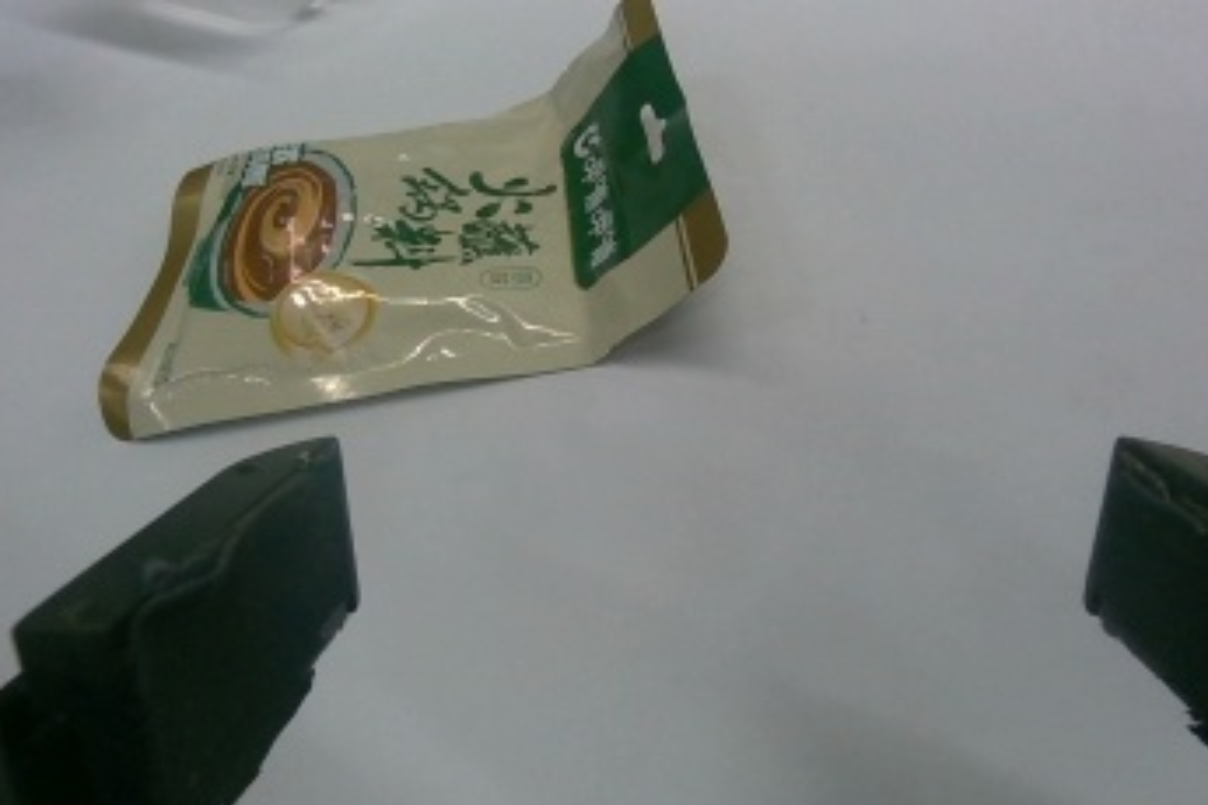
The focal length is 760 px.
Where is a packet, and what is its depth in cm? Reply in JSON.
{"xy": [449, 253], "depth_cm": 22.4}
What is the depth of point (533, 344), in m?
0.204
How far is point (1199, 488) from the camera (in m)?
0.074
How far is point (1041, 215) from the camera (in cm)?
21.3
